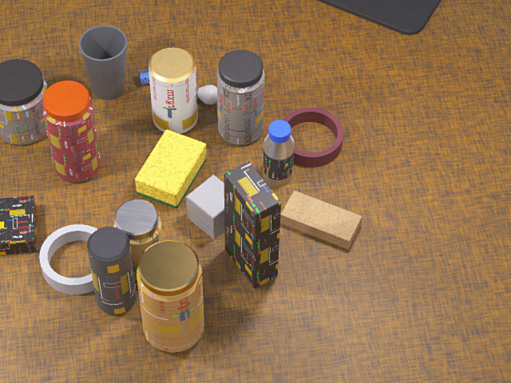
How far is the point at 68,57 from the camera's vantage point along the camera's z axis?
74.13 inches

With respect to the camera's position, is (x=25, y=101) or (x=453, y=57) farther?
(x=453, y=57)

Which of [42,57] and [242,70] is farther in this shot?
[42,57]

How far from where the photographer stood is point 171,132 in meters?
1.752

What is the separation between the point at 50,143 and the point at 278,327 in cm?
40.3

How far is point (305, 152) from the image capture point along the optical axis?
174.9cm

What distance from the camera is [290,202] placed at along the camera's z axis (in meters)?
1.701

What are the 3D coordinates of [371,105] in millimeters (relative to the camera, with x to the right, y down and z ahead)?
(173, -128, 1834)

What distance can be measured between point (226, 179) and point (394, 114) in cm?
38.4

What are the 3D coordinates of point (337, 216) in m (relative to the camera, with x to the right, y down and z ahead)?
(0.112, 0.034, 1.687)

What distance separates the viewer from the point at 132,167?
1.760 metres

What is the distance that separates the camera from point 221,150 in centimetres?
178.0

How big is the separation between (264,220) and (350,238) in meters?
0.185

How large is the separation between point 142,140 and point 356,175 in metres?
0.315

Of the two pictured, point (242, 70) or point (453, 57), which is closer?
point (242, 70)

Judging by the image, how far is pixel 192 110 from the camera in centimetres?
177.0

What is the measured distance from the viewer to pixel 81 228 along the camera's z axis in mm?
1667
